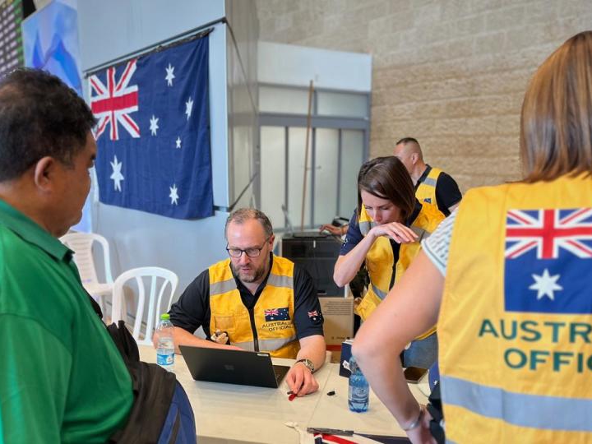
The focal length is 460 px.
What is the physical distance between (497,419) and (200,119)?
286 cm

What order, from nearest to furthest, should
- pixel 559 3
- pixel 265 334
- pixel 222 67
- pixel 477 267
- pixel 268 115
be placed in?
pixel 477 267
pixel 265 334
pixel 222 67
pixel 559 3
pixel 268 115

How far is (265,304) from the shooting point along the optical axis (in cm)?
210

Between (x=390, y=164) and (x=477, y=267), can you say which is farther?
(x=390, y=164)

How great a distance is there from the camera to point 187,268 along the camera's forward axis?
140 inches

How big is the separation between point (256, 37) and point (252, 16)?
54 centimetres

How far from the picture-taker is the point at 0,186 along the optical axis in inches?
28.0

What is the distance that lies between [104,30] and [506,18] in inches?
175

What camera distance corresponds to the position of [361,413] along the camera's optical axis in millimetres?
1549

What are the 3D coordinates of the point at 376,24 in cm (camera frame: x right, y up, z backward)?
(115, 286, -673)

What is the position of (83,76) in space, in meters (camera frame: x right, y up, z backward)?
(-2.27, 1.56, -4.81)

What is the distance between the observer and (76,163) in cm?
77

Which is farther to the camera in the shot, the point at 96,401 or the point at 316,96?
the point at 316,96

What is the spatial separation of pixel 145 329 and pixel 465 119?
456 cm

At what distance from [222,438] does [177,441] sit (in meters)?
0.49

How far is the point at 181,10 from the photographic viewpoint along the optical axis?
3.31 m

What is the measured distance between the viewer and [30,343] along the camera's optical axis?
63 centimetres

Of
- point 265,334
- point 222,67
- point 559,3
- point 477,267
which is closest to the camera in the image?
point 477,267

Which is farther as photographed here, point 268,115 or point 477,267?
point 268,115

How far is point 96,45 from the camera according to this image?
443 cm

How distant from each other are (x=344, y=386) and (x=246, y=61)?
3380 millimetres

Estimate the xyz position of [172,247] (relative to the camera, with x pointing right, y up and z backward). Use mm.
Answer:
(-1015, -205, -3726)

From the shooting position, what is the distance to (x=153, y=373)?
3.20ft
